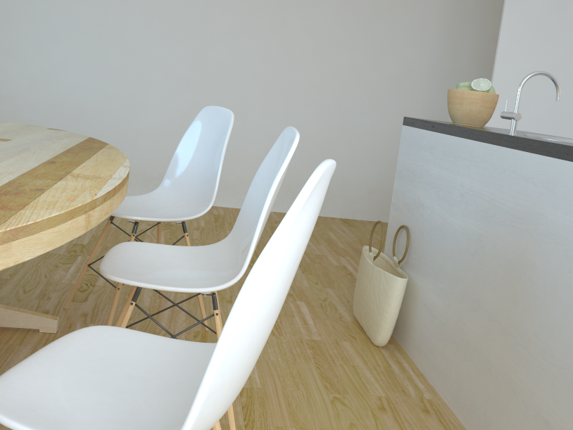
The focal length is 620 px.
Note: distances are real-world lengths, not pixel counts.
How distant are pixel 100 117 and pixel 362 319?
9.76ft

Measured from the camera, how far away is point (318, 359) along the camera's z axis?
96.2 inches

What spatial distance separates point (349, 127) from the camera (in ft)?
16.8

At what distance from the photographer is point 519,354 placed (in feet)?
5.87

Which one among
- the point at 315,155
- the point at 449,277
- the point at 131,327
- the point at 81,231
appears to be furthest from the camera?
the point at 315,155

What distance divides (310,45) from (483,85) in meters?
2.67

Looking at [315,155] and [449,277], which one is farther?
[315,155]

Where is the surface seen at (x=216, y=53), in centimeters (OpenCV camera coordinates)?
(-55, -128, 484)

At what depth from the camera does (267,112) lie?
5.00 m

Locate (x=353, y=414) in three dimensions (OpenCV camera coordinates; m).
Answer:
(0.21, 0.64, 2.07)

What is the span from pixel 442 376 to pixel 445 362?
0.18 feet

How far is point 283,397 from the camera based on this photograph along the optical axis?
2115 millimetres

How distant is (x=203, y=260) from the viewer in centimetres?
192

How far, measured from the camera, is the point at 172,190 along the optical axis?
2703 mm

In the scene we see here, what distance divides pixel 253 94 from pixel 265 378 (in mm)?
3130

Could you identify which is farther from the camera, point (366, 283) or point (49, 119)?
point (49, 119)

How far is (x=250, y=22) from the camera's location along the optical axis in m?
4.82

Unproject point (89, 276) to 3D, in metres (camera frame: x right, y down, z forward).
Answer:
(-0.95, 0.29, 3.03)

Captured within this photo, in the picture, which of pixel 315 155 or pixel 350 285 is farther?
pixel 315 155

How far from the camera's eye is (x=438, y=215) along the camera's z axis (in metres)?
2.41

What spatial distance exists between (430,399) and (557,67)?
253 centimetres

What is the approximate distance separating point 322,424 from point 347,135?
3430mm

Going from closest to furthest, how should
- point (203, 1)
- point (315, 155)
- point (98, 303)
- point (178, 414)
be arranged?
1. point (178, 414)
2. point (98, 303)
3. point (203, 1)
4. point (315, 155)
